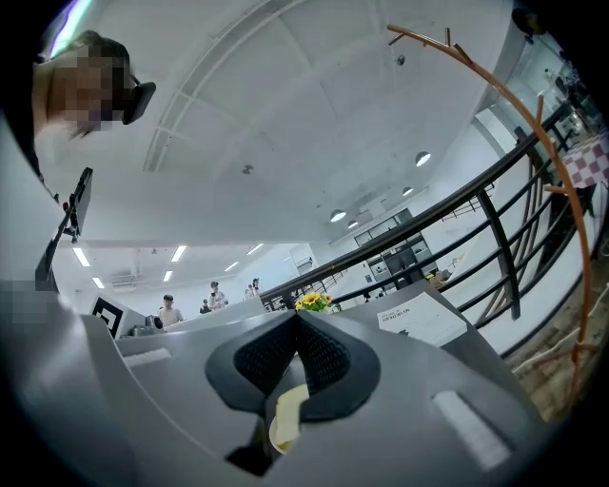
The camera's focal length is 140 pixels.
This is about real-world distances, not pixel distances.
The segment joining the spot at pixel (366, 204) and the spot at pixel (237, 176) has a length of 512 centimeters.
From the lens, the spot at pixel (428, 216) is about 58 centimeters away.
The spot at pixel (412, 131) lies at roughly 288 centimeters from the camera.
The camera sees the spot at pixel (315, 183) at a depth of 387 centimeters.
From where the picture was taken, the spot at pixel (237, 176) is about 278 centimeters away.
